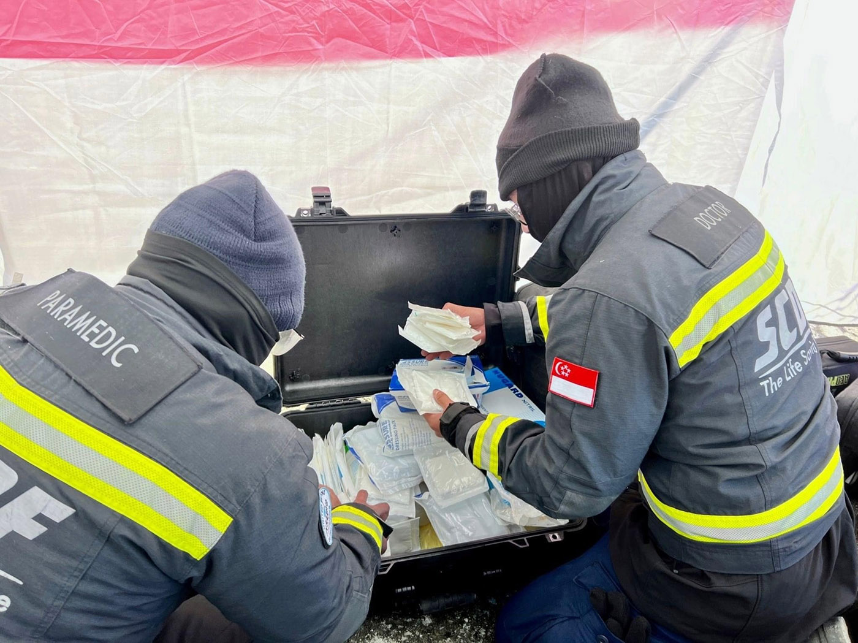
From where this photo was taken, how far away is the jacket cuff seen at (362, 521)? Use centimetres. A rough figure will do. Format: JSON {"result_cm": 101}
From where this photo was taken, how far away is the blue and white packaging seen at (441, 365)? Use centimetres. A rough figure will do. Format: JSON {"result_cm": 141}
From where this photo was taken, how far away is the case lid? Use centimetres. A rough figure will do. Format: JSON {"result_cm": 145}
